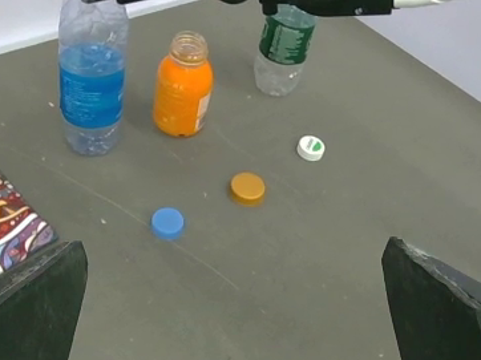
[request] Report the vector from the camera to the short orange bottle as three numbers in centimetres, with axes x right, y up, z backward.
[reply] (-4.7, 11.9, -56.0)
